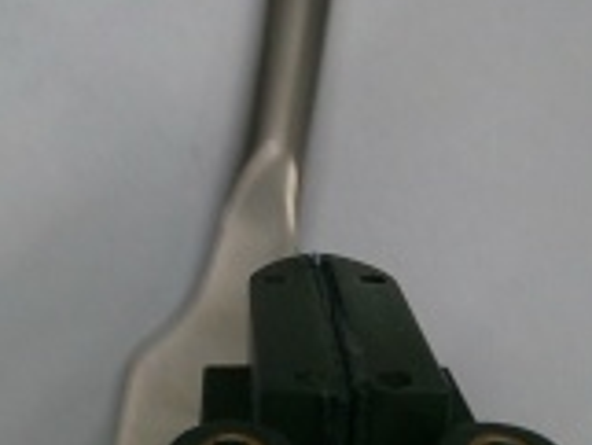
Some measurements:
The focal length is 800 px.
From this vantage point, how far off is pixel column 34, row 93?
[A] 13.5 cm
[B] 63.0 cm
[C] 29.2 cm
A
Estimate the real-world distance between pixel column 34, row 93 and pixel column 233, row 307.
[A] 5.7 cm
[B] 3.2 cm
A
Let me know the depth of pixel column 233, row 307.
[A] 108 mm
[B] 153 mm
A
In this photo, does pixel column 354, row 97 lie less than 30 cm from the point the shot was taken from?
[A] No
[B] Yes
B
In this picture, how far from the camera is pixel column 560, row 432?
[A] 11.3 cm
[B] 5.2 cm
A
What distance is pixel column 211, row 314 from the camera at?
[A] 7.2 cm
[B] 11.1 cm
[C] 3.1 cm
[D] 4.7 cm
B
